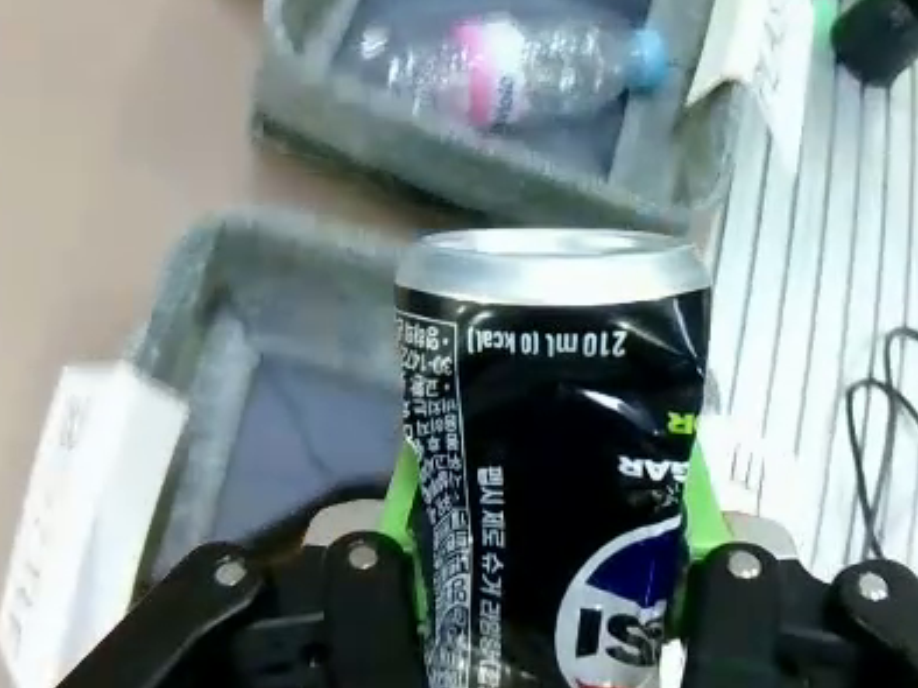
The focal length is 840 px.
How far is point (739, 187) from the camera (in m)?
0.492
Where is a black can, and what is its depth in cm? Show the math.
Pixel: (551, 467)
Edge pixels: (420, 487), (683, 487)
Span in pixels = 683 - 420 = 263 px
Physical span ≈ 4.0 cm
Depth = focal length × physical span / span in pixels = 840 × 4.0 / 263 = 12.8 cm
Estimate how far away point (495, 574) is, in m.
0.126
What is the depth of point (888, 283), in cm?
49.6
